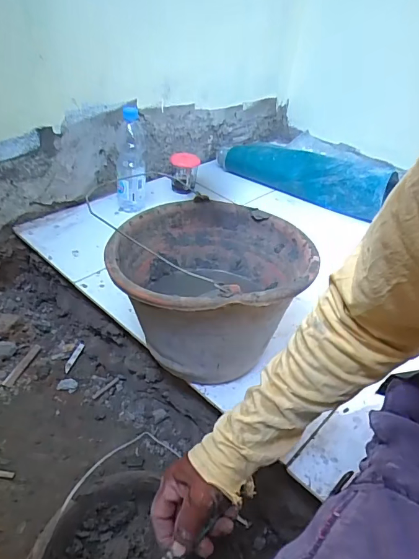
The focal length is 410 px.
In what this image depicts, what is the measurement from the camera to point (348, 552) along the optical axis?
0.24 m

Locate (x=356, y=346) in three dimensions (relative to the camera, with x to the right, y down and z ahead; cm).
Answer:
(13.9, 6.3, 38.8)

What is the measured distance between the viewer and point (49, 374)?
31.96 inches

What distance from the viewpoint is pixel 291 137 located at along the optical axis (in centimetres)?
149.7

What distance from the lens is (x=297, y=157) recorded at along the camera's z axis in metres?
1.13

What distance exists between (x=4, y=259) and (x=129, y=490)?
621mm

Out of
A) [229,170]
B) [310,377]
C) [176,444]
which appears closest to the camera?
[310,377]

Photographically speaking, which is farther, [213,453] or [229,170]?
[229,170]

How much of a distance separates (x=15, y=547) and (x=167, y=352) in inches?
14.19

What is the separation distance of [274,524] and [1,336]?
0.64 meters

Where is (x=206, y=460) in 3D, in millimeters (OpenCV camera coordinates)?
(-3, 190, 431)

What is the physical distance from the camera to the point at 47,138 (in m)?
0.88

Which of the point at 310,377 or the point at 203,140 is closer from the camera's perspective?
the point at 310,377

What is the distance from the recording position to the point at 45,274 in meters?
0.91

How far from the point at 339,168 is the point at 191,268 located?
0.55m

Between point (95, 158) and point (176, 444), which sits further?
point (95, 158)

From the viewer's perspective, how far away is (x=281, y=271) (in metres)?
0.67

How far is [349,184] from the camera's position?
1.02 m

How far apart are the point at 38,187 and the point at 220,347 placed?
1.997ft

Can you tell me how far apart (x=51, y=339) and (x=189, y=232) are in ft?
1.38

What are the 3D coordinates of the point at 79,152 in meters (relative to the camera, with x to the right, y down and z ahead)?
(-0.304, -0.297, 0.958)

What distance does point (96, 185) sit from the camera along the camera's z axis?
1.05 metres

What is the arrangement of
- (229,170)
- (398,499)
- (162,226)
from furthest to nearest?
(229,170) → (162,226) → (398,499)
